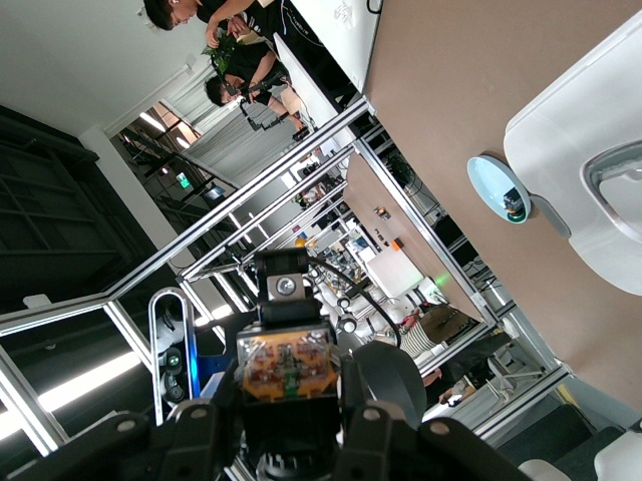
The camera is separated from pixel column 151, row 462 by 0.104 meters.
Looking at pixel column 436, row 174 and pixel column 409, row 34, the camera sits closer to pixel column 409, row 34.
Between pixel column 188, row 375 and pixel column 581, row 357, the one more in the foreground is pixel column 188, row 375.
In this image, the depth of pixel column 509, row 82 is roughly 0.629 meters.
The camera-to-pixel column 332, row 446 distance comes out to 0.133 meters.
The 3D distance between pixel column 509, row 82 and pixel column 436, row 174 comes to 0.604 meters.
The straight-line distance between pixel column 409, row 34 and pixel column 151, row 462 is 0.895 meters.
